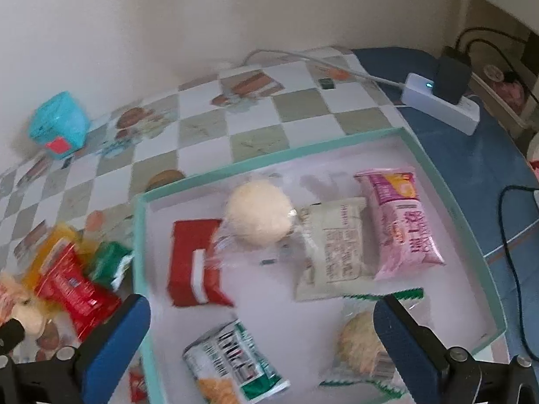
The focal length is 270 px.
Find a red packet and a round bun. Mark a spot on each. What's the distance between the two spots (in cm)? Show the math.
Red packet: pixel (193, 264), depth ≈ 21.3 cm
Round bun: pixel (259, 211), depth ≈ 21.2 cm
Difference across the image ≈ 6.9 cm
Depth difference = 21.3 - 21.2 = 0.1 cm
Distance = √(difference across the image² + depth difference²) = √(6.9² + 0.1²) = 6.9 cm
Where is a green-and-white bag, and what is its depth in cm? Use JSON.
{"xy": [233, 369], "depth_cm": 16.9}
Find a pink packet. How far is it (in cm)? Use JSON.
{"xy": [401, 228], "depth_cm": 19.0}
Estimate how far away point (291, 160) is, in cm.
26.3
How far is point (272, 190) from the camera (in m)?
0.223
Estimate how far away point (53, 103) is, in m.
0.309
